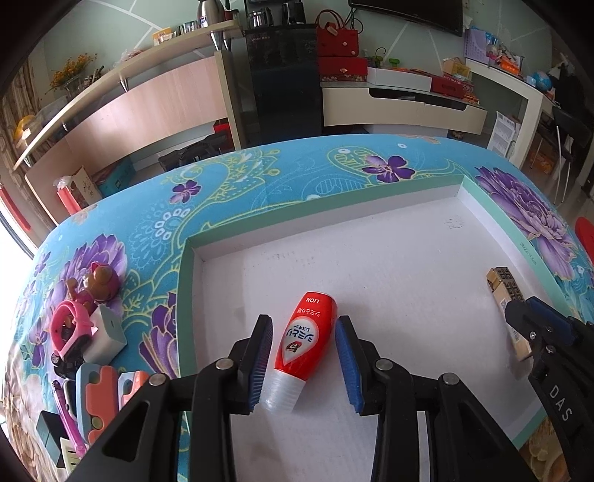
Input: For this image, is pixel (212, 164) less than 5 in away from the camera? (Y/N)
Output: N
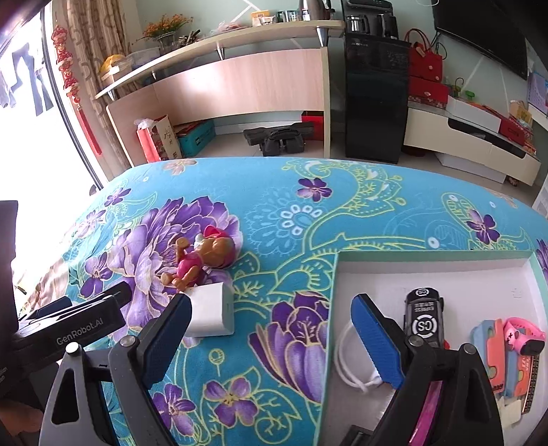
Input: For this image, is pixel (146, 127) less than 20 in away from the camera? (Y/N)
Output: N
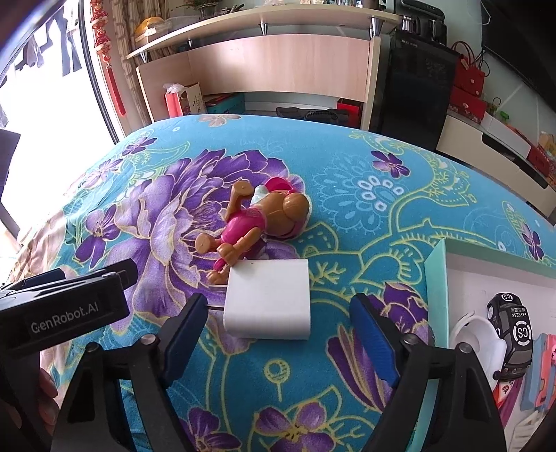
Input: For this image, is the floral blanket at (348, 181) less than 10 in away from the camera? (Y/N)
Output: Y
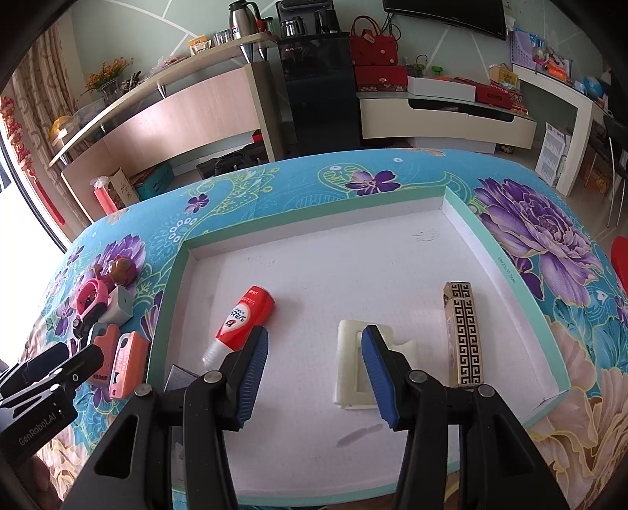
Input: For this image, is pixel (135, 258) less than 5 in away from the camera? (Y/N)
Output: N
